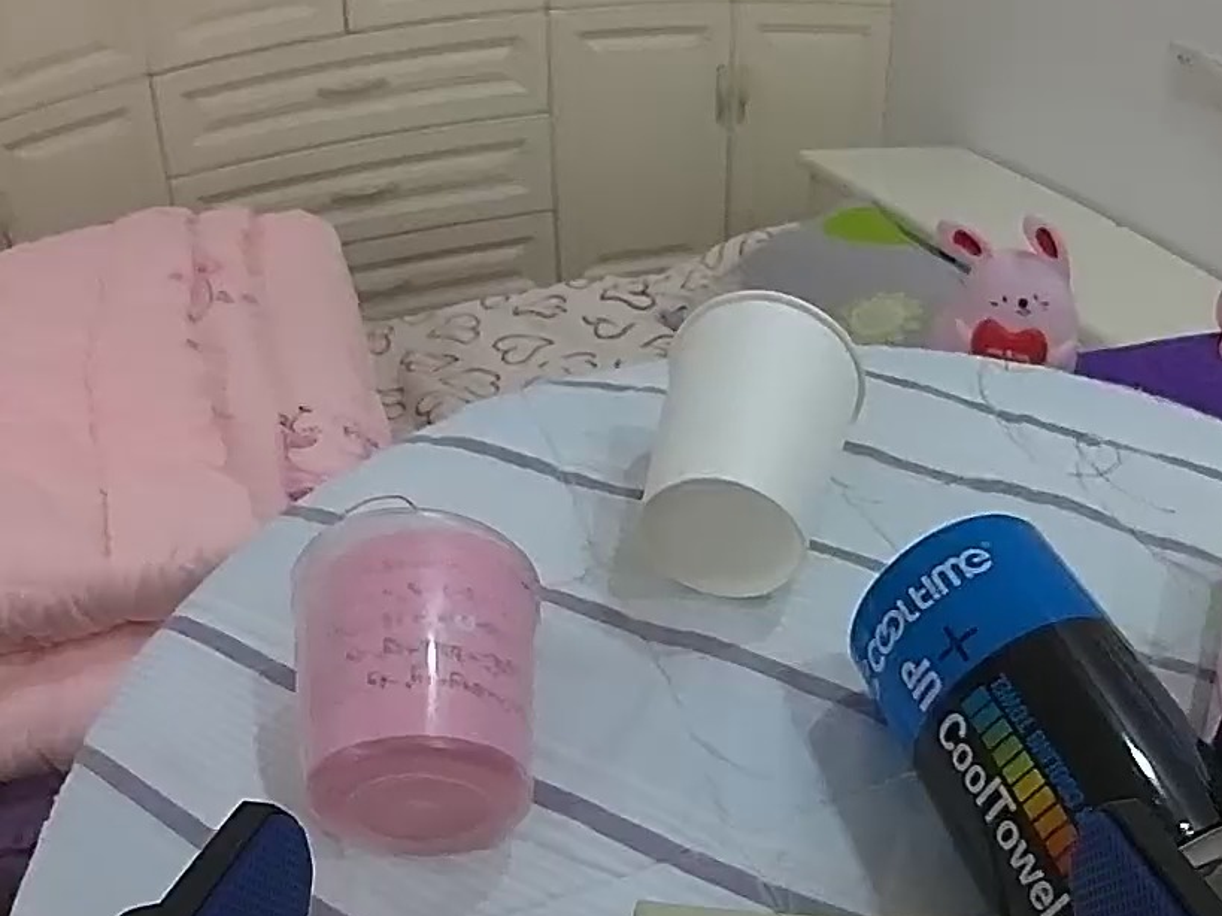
The arm nudges the pink cup at pixel (x=418, y=609) directly toward the white cup at pixel (x=766, y=373). In which image direction does the pink cup at pixel (x=418, y=609) move, left or right?
A: left
B: right
Answer: B: right
If this photo is mirrored horizontally, which side of the white cup at pixel (x=766, y=373) will the pink cup at pixel (x=418, y=609) be on, right or left?
A: left
B: right
Answer: B: right
